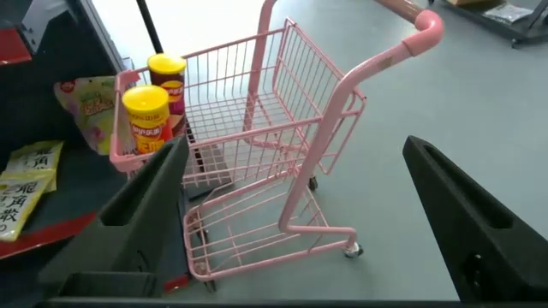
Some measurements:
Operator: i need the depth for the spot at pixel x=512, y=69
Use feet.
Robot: The spot at pixel x=512, y=69 sits about 6.4 feet away.
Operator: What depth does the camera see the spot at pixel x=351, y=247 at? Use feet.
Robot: 3.4 feet from the camera.
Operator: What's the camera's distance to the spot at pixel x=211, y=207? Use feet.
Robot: 3.8 feet or so.
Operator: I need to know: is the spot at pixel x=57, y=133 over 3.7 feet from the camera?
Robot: Nope
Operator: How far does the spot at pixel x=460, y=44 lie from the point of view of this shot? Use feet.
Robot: About 7.1 feet.
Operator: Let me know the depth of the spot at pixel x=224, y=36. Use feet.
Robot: Estimated at 7.6 feet.
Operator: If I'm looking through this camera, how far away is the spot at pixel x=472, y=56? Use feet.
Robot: Roughly 6.7 feet from the viewpoint.
